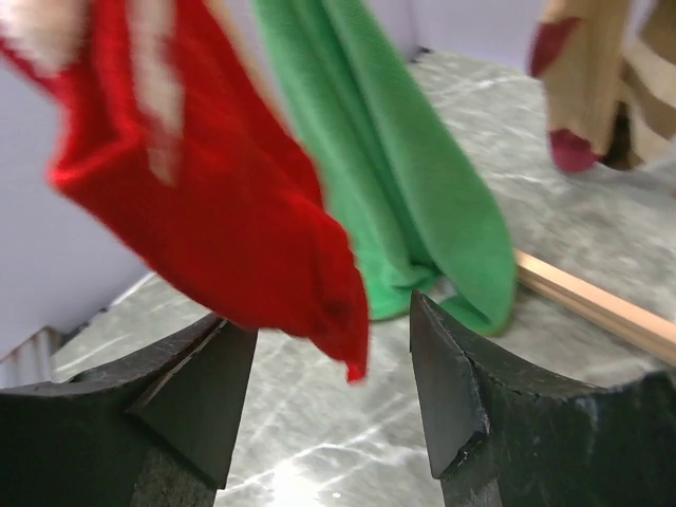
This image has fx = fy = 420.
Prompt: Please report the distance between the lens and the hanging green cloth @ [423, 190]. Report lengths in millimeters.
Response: The depth is 305 mm.

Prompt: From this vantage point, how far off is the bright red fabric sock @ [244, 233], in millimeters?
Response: 92 mm or so.

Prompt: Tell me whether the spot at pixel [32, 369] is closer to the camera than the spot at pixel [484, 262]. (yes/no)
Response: No.

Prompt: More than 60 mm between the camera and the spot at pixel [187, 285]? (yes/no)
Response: Yes.

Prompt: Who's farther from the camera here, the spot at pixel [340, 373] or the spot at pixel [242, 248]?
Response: the spot at pixel [340, 373]

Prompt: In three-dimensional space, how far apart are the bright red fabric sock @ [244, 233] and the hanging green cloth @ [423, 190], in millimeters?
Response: I'd say 231 mm.

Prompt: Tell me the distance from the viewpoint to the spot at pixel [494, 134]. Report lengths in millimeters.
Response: Maybe 495 mm.

